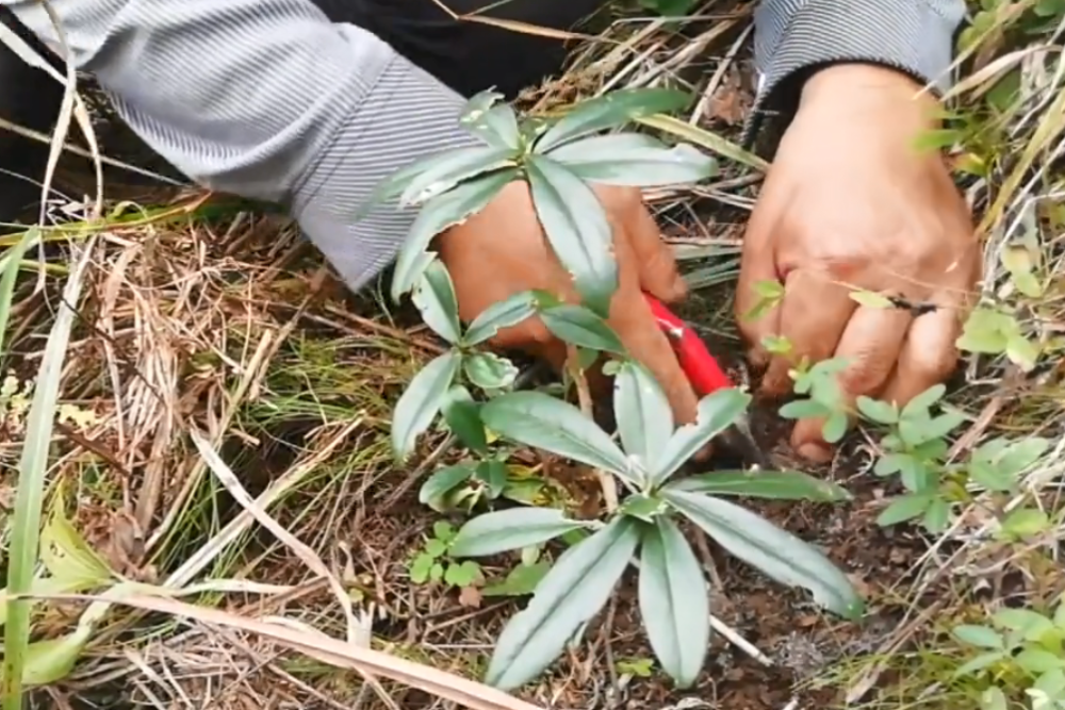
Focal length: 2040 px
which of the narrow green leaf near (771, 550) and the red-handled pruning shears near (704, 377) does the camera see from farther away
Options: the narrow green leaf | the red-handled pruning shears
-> the red-handled pruning shears
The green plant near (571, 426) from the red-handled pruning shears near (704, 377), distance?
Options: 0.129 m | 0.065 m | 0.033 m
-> 0.129 m
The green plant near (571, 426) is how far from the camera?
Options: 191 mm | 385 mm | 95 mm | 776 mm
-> 776 mm
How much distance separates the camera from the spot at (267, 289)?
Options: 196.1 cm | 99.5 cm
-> 99.5 cm
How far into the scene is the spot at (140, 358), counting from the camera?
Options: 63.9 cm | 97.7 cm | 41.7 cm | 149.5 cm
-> 97.7 cm
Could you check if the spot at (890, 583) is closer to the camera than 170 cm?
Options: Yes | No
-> Yes
